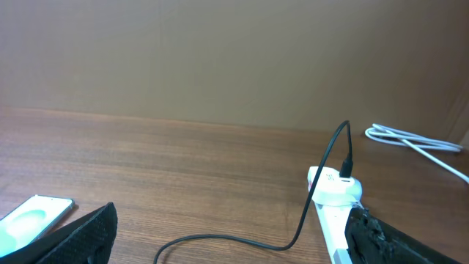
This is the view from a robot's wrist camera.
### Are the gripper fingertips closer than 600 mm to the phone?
yes

